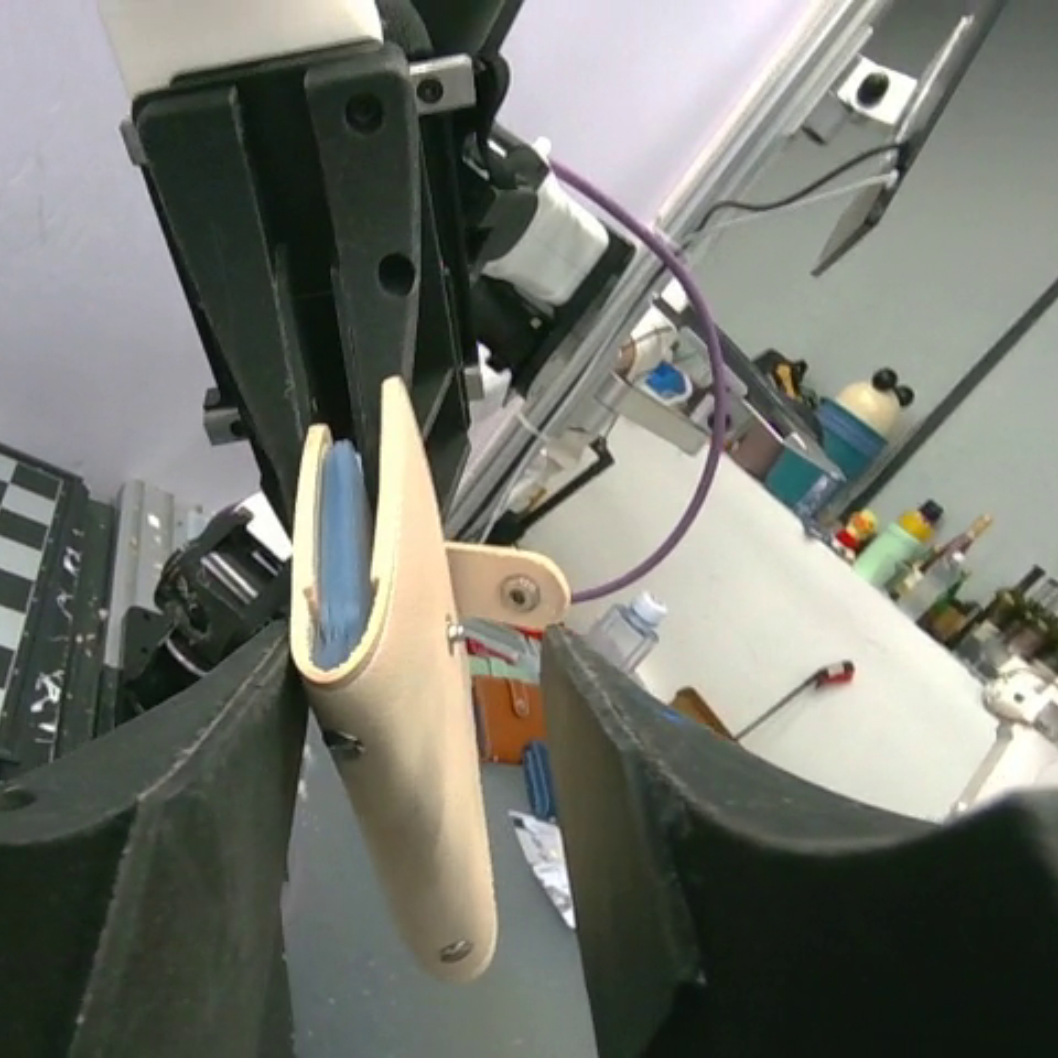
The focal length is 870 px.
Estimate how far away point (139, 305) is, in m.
0.692
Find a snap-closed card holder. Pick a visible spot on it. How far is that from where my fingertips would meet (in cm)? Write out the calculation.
Where the fingertips would meet: pixel (422, 641), depth ~ 14.9 cm
Snap-closed card holder: pixel (393, 710), depth ~ 12.8 cm
Ahead = object depth - fingertip depth = 12.8 - 14.9 = -2.1 cm
Right of the fingertips ~ -0.4 cm
Down from the fingertips ~ 0.8 cm
Straight-line distance = sqrt(ahead**2 + right**2 + down**2) = sqrt((-2.1)**2 + (-0.4)**2 + 0.8**2) = 2.3 cm
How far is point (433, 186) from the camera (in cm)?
21.1
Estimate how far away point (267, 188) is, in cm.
19.3
